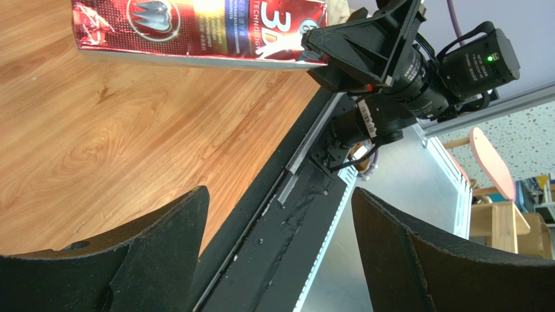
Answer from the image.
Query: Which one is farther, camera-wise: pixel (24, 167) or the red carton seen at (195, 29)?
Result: pixel (24, 167)
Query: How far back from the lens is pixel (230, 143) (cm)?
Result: 40.0
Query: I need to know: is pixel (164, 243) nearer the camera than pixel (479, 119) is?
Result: Yes.
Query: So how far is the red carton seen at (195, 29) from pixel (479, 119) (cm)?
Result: 72.3
